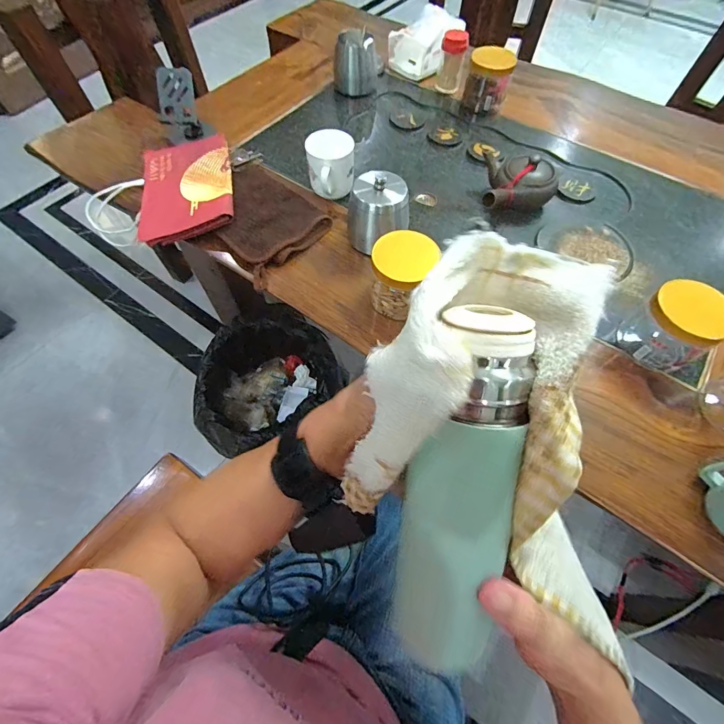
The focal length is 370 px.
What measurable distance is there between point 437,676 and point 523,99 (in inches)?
37.89

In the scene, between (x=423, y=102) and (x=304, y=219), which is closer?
(x=304, y=219)

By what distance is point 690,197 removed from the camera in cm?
60.4

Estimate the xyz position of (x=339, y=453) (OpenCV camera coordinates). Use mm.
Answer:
(-17, 68, 279)

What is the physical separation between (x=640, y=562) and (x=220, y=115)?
1243 millimetres

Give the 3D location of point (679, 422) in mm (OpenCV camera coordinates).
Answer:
(368, 70, 430)

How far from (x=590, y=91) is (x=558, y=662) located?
106.1 centimetres

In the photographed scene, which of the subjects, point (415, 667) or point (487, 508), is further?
point (415, 667)

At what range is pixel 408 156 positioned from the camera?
0.673 meters

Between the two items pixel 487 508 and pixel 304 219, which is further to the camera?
pixel 304 219

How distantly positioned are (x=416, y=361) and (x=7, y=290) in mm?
1755

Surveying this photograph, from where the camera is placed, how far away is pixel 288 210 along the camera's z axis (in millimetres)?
566

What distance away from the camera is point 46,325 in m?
1.244

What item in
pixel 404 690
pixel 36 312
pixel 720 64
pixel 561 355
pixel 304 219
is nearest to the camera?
pixel 561 355

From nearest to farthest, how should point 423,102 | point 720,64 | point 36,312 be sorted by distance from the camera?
point 423,102, point 720,64, point 36,312

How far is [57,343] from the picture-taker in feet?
3.934

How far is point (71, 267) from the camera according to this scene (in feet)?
4.548

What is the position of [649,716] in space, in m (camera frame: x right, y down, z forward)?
(0.682, 0.842, 0.882)

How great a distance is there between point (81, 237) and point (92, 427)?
812mm

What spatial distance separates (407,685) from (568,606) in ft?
0.942

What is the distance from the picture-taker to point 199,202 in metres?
0.558

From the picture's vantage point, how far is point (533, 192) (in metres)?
0.577

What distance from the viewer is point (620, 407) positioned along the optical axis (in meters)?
0.437
